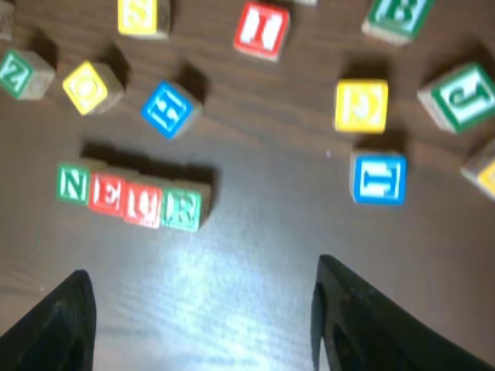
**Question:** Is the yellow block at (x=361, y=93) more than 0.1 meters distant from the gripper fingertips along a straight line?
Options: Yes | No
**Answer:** Yes

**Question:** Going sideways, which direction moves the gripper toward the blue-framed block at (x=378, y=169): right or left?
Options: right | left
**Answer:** right

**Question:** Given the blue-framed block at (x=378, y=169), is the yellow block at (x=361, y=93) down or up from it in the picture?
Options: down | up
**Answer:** up

